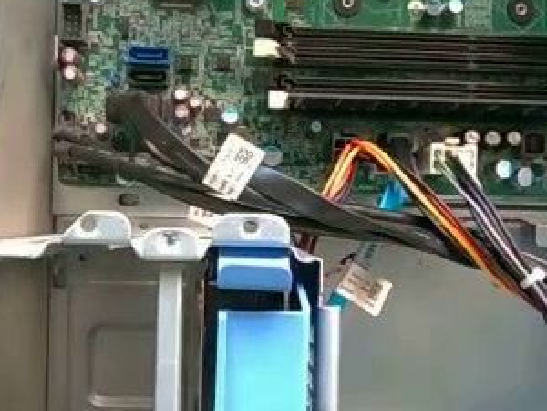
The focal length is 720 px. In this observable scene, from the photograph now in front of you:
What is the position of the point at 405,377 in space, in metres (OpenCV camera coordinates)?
(0.059, 0.077, 0.324)

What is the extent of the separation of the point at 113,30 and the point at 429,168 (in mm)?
140

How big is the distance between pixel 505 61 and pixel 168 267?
0.20 m

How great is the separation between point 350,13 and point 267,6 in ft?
0.12

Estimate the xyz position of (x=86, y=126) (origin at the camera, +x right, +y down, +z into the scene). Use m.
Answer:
(-0.077, -0.032, 0.295)

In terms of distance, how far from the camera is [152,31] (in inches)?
11.79

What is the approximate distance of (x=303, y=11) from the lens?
30.4cm

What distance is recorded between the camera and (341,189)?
0.860ft

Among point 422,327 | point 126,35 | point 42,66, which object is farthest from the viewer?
point 422,327

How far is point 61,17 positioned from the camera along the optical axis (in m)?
0.29

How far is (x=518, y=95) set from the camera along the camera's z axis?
30.1 centimetres

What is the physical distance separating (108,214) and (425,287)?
0.20 metres

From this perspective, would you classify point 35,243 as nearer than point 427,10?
Yes

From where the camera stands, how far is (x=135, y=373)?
0.31 meters

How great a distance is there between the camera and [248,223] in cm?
16.4

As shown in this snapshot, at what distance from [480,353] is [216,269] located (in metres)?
0.20

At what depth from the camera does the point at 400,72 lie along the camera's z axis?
0.30 meters

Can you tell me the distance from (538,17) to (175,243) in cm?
22.1

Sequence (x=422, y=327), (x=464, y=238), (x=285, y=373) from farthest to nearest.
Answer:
(x=422, y=327) > (x=464, y=238) > (x=285, y=373)

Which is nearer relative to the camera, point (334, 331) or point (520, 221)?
point (334, 331)

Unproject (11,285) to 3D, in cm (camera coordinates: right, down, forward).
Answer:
(-9.2, 2.8, 25.1)

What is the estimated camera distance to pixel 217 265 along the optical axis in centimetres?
16.0

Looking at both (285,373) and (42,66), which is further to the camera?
(42,66)
